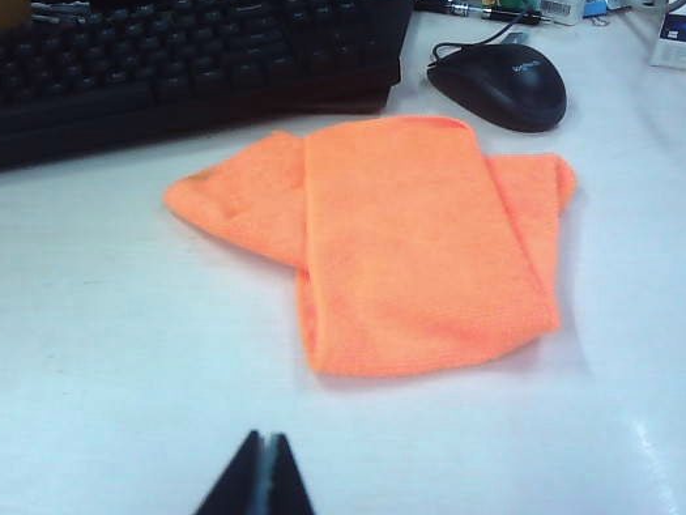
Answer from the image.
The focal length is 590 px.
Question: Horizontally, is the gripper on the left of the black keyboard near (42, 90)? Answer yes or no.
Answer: No.

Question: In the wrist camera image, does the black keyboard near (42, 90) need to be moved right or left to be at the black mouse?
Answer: Right.

